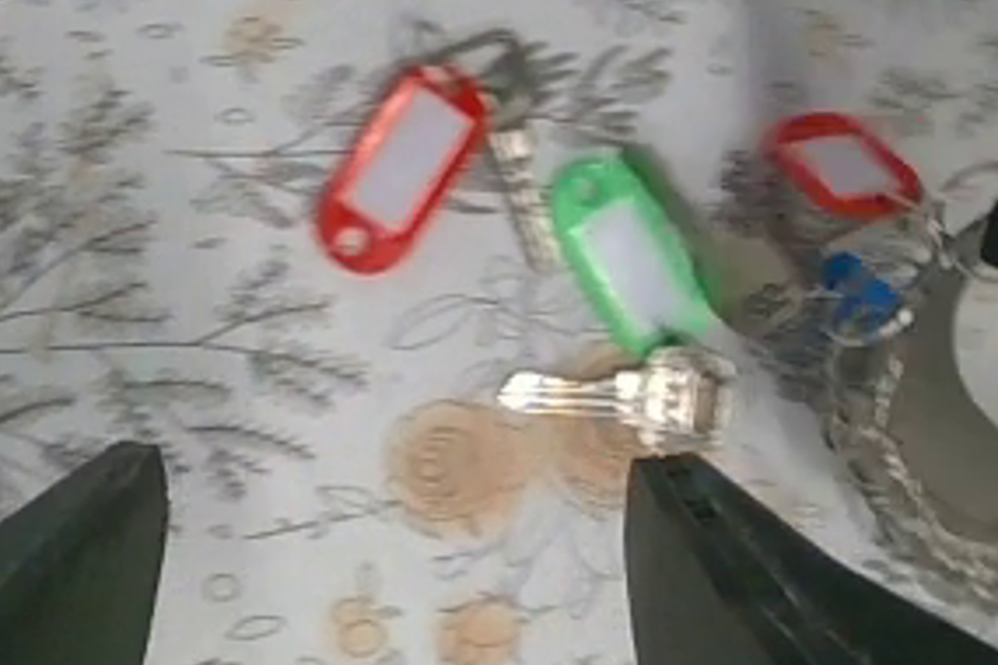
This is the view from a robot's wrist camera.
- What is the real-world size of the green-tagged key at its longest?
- 4.6 centimetres
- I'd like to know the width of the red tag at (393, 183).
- 2.1 centimetres
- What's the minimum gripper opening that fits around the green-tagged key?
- 2.5 centimetres
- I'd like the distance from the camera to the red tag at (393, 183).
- 29.1 centimetres
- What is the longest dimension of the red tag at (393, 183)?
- 4.8 centimetres
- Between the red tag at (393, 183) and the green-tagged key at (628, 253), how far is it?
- 5.5 centimetres
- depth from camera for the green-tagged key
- 30.4 centimetres
